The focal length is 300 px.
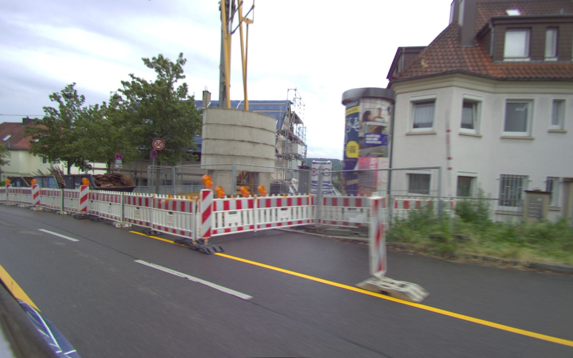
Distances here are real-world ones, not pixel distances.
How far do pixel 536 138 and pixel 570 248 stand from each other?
7690mm

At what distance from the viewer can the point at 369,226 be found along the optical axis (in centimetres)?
835

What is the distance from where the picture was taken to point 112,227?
9954 millimetres

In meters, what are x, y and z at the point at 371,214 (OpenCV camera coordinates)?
(1.22, 0.49, 4.06)

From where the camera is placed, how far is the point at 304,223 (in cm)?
927

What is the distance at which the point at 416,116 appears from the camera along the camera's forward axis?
41.1 ft

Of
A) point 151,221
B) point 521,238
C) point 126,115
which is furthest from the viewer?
point 126,115

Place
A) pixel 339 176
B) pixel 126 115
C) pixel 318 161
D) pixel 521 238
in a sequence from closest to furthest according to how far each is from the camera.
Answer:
pixel 521 238 < pixel 126 115 < pixel 318 161 < pixel 339 176

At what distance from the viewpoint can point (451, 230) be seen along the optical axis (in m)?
6.57

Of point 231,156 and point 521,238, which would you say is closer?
point 521,238

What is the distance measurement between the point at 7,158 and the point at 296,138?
37034 mm

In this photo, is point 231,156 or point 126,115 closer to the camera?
point 231,156

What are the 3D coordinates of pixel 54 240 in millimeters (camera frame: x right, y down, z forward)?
(-5824, 1555, 7614)

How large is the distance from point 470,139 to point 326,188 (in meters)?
6.96

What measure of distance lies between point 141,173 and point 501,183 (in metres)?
25.4

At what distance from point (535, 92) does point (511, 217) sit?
24.3 ft

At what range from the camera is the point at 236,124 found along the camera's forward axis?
11.7 meters

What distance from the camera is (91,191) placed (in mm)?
11810

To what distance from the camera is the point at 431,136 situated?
11871mm

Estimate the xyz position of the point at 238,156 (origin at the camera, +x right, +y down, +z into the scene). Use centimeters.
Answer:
(-171, -84, 1175)

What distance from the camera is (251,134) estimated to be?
1196 cm

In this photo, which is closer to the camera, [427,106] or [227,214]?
[227,214]

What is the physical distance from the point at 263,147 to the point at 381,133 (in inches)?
208
